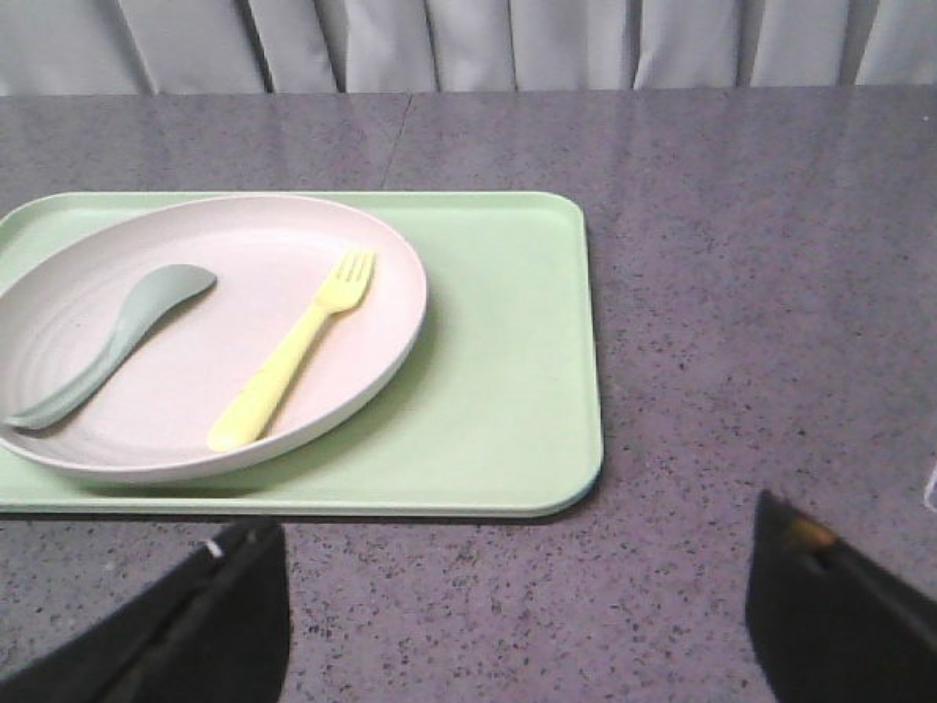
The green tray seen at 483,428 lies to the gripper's left.
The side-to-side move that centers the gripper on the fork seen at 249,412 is twelve centimetres to the left.
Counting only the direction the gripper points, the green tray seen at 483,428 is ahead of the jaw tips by twenty-three centimetres.
